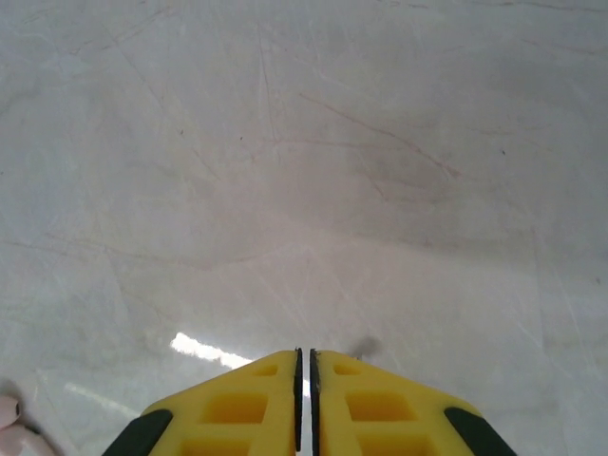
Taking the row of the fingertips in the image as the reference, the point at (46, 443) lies below it.
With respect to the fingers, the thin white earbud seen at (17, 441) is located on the left.
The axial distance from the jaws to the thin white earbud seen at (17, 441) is 4.4 centimeters.
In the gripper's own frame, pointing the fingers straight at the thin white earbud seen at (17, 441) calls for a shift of 13.4 centimeters left and 9.3 centimeters down.
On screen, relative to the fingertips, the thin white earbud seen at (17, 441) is lower.
